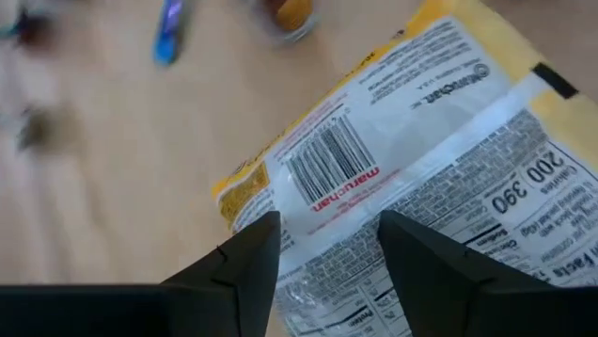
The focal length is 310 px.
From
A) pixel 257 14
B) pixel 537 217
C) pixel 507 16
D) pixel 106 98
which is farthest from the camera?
pixel 106 98

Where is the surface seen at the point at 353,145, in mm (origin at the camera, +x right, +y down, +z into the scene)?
(19, -8, 109)

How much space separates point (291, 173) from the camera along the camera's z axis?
0.117m

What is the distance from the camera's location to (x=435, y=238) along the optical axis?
0.079 m

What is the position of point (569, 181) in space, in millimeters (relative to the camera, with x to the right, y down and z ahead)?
(80, 4, 89)

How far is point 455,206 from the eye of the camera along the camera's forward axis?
97 mm

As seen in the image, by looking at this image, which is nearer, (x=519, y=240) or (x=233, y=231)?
(x=519, y=240)

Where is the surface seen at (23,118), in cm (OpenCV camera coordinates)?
(-22.0, -4.0, 24.2)

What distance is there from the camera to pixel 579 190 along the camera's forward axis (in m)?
0.088

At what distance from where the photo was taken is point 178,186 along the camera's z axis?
0.610ft

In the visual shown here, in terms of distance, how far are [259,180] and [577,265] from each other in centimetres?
10.6

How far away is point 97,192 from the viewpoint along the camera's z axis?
0.705ft

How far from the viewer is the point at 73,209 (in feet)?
0.736

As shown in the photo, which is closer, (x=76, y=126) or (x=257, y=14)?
(x=257, y=14)

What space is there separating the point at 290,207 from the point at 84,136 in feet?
0.644

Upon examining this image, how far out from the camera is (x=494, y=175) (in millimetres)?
94

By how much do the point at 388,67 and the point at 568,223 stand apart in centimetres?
7.4

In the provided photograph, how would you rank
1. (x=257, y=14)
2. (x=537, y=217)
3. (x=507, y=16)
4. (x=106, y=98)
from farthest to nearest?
1. (x=106, y=98)
2. (x=257, y=14)
3. (x=507, y=16)
4. (x=537, y=217)

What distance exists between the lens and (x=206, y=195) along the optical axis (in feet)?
0.581

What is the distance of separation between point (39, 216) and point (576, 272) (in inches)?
12.87

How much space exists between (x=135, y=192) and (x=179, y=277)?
0.534 ft

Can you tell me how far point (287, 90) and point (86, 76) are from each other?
6.74 inches

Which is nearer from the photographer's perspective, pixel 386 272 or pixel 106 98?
pixel 386 272
